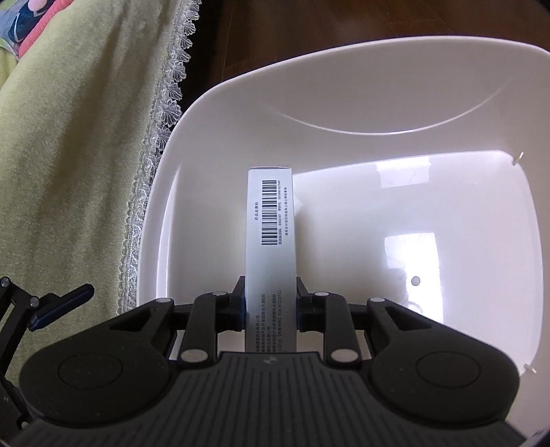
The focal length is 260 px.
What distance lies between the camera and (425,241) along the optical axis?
0.174 metres

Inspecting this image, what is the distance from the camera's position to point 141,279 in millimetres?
124

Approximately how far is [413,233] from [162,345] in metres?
0.185

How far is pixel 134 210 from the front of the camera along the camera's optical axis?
29.9cm

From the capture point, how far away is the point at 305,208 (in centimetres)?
21.7

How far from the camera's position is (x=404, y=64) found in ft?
0.353

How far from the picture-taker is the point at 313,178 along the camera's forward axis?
0.219 metres

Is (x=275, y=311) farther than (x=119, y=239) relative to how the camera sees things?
No

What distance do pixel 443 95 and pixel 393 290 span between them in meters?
0.144

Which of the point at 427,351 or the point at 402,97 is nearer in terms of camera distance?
the point at 427,351

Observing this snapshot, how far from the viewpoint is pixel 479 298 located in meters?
0.145

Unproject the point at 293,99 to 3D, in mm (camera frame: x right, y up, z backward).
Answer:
(13, 74, -142)

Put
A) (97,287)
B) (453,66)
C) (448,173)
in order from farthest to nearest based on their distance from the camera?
1. (97,287)
2. (448,173)
3. (453,66)

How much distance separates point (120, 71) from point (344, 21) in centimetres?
49.6

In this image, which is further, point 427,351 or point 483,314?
point 483,314

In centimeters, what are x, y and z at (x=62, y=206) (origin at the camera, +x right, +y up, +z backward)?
(-22.0, 1.7, -20.3)

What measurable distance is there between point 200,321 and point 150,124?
1.165 ft

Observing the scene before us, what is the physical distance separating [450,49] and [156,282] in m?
0.206

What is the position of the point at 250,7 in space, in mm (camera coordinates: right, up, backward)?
(-68, 697, -615)

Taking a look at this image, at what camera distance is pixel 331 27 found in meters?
0.457

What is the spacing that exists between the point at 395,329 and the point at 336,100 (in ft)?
0.429

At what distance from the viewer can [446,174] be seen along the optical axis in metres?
0.175

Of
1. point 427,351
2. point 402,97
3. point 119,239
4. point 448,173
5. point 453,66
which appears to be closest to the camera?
point 427,351
